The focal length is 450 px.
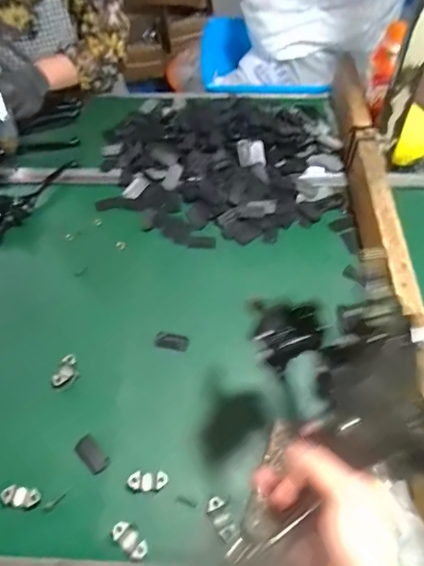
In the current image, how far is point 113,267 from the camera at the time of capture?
73.9 centimetres

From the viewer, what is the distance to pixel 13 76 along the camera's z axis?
0.855 meters

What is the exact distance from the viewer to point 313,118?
3.069 feet

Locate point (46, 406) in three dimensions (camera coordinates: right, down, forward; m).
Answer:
(-0.222, 0.165, 0.598)

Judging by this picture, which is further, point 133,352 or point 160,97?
point 160,97

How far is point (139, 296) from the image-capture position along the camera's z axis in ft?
2.309

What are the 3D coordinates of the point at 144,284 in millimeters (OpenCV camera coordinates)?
(-107, 3, 714)

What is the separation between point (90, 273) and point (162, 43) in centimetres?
196.9

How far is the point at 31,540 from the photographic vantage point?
515 mm

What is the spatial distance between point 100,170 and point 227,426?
1.867 ft

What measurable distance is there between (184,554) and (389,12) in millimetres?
1200

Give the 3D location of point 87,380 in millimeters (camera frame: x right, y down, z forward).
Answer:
(-174, 137, 624)

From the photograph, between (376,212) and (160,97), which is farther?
(160,97)

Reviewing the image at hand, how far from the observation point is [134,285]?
713mm

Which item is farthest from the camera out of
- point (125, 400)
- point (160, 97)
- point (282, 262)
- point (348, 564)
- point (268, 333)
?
point (160, 97)

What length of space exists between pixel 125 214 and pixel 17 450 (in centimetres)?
42.5

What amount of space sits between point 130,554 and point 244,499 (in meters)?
0.139

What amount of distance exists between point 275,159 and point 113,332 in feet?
1.474

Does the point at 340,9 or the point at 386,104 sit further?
the point at 340,9

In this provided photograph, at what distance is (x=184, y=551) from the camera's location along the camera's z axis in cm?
50.2

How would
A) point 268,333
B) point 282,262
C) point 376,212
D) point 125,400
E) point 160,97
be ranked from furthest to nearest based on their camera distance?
point 160,97 > point 282,262 > point 376,212 > point 125,400 > point 268,333

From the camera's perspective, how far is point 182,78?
2039 millimetres

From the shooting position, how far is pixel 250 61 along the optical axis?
120.4 cm
